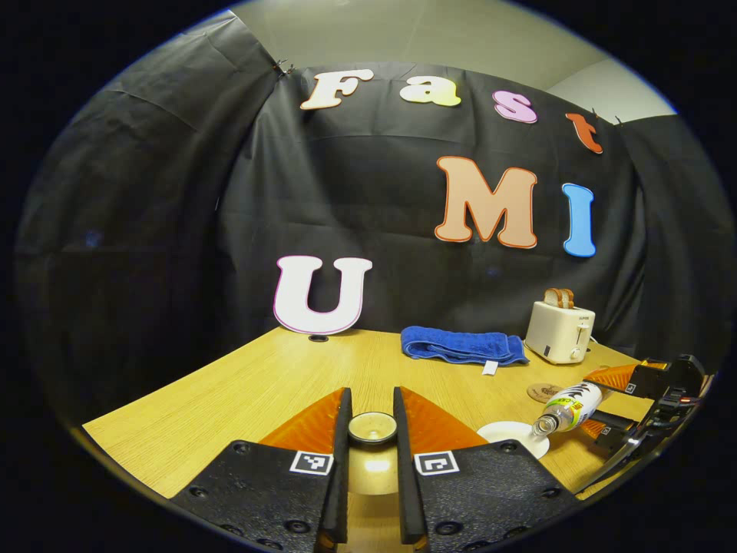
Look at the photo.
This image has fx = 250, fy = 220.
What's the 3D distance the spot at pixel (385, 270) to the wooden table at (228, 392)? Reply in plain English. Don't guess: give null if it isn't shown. It comes to 582 mm.
